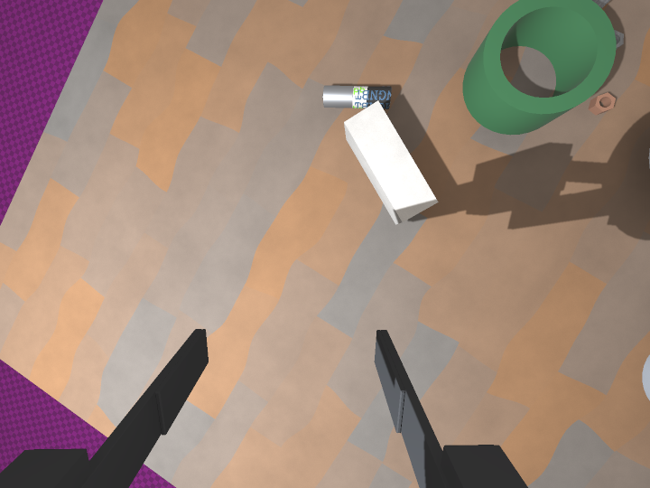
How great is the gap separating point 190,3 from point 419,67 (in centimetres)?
27.9

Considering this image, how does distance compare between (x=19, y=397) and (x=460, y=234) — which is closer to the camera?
(x=460, y=234)

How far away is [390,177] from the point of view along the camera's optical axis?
25.3 cm

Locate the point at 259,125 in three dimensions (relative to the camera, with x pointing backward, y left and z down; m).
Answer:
(-0.314, 0.076, -0.137)

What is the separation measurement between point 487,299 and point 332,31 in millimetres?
337

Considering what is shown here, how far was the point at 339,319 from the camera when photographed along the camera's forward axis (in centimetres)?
30.8

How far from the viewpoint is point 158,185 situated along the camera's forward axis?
332 millimetres

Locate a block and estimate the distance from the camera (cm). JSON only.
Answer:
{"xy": [388, 164], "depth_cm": 25.2}

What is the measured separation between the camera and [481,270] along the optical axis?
28.8cm

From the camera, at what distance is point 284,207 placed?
0.313m

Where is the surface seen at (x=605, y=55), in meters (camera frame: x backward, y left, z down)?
(-0.227, -0.234, -0.157)

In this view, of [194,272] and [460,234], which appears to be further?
[194,272]

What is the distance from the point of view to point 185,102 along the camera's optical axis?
1.065ft

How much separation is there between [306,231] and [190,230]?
14.3 centimetres

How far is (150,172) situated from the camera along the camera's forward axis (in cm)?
33.3

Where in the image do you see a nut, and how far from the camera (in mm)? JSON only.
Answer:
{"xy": [606, 101], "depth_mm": 267}

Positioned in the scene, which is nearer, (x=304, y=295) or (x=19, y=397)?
(x=304, y=295)

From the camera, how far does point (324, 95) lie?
0.284 m

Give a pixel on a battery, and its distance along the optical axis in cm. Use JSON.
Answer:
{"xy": [356, 96], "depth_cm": 28.0}

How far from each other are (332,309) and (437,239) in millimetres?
139
